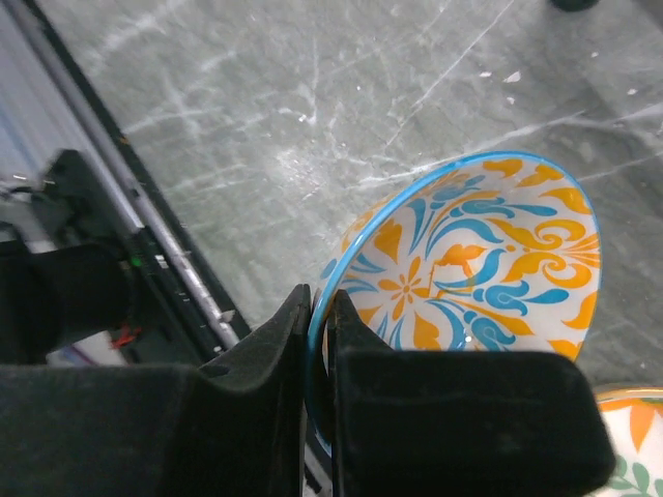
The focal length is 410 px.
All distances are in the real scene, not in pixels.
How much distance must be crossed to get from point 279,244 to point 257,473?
0.643 ft

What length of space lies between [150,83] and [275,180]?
0.112 metres

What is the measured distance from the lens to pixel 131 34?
0.876ft

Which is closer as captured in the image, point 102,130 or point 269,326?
point 269,326

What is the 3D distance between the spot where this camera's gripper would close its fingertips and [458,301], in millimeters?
69

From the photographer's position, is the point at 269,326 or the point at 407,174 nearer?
the point at 269,326

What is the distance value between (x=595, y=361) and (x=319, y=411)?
16.2 centimetres

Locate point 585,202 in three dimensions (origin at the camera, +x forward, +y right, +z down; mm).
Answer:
(146, 89, -16)

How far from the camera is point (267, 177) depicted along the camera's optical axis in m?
0.249

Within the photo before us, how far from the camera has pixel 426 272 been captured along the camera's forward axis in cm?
18.1

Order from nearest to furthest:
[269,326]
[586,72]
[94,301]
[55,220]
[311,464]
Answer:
[269,326], [586,72], [94,301], [311,464], [55,220]

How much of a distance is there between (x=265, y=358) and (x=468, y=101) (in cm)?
16.9

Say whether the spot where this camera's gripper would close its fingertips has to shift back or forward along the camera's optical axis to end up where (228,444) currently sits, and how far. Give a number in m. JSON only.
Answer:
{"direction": "back", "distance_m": 0.098}

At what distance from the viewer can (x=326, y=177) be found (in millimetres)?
235

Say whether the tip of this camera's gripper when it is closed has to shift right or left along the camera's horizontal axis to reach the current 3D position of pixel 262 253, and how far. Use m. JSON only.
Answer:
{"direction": "left", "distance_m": 0.046}

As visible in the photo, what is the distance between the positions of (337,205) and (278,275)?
61mm

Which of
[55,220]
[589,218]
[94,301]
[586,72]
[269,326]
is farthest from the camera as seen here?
[55,220]

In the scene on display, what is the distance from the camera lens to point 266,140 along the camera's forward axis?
0.245 m

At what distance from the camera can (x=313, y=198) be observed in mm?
241

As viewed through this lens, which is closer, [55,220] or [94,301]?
[94,301]

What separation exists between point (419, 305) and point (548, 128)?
0.104m

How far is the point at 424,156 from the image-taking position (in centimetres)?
21.3

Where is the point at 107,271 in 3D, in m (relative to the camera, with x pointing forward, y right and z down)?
(0.269, -0.154, 0.017)

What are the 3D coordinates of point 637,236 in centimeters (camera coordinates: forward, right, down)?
(18.5, 13.7, -0.4)

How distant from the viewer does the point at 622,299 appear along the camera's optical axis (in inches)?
7.56

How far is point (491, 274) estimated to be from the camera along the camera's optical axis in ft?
0.596

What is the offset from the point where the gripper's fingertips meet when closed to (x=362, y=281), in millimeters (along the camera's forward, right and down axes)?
(20, 13, -2)
